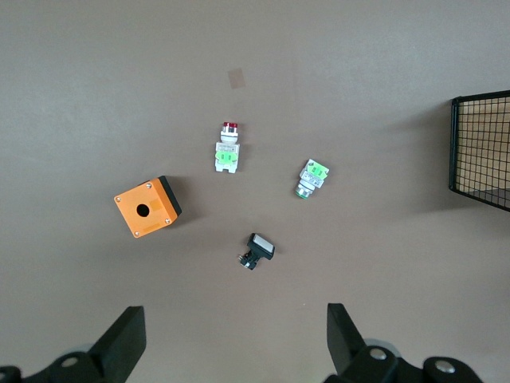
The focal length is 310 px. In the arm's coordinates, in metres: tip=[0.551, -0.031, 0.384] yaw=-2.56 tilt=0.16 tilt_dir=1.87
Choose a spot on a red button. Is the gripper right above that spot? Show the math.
Red button: pixel (226, 150)
Where the gripper would land: (261, 177)
Error right in the image ≈ -0.055 m
Error up in the image ≈ 0.051 m
Image right, in the arm's axes = (cos(yaw), sin(yaw)) = (cos(-2.56), sin(-2.56)) = (-0.836, -0.549)
Image up, in the arm's axes = (-sin(yaw), cos(yaw)) = (0.549, -0.836)
Move = error right × image right + error up × image up = -0.055 × (-0.836, -0.549) + 0.051 × (0.549, -0.836) = (0.074, -0.012) m
New position = tip + move = (0.551, -0.031) + (0.074, -0.012) = (0.625, -0.043) m
Distance to move = √(0.074² + (-0.012)²) = 0.075 m
Lined up (within 0.02 m)? 0.075 ≥ 0.02, so no
